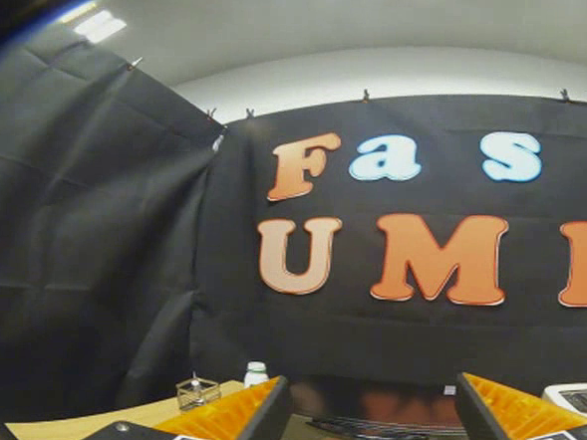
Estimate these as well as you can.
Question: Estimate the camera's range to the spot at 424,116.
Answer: 971 mm

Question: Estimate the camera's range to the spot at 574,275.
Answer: 618 mm

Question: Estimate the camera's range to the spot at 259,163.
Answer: 1287 mm

